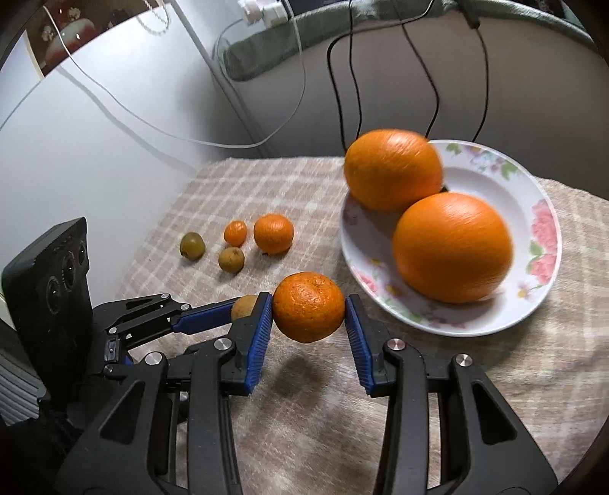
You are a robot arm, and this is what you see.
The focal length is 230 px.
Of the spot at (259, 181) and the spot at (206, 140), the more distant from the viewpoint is the spot at (206, 140).
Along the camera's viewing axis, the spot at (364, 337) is 83 mm out.
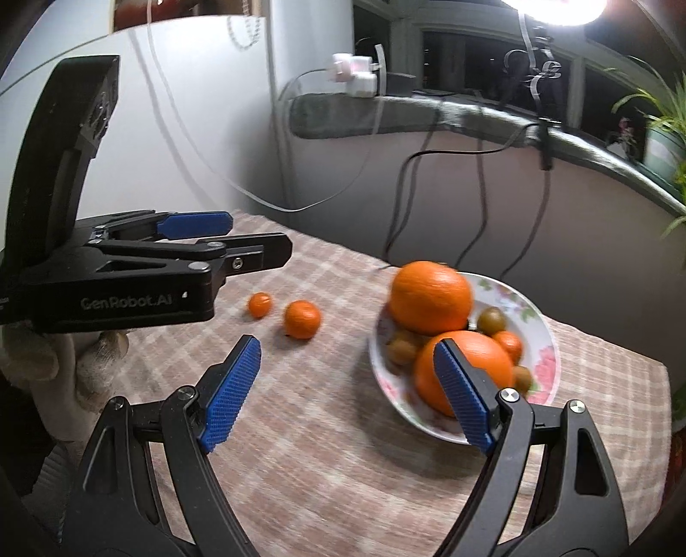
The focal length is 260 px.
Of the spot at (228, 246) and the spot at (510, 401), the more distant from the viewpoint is the spot at (228, 246).
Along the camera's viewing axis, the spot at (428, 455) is 157 mm out.
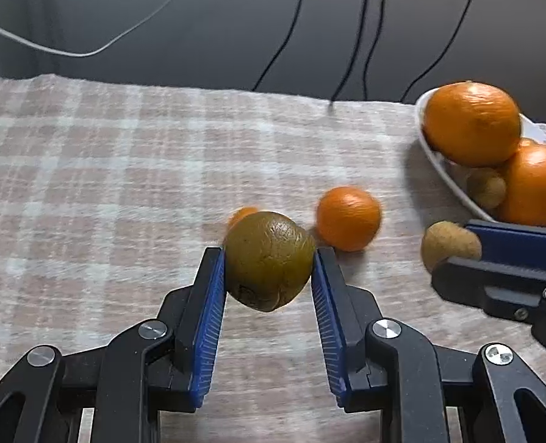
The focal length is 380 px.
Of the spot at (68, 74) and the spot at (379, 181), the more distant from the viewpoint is the spot at (68, 74).
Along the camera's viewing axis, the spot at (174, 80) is 422 mm out.
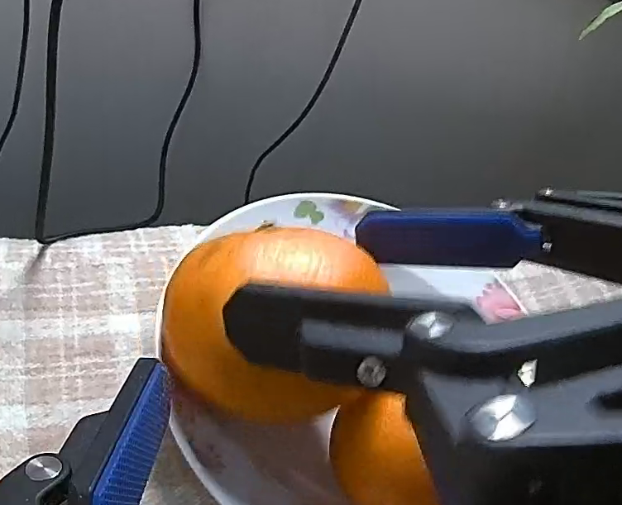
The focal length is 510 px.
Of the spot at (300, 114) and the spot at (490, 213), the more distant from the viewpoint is the spot at (300, 114).
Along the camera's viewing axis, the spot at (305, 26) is 330 mm out.
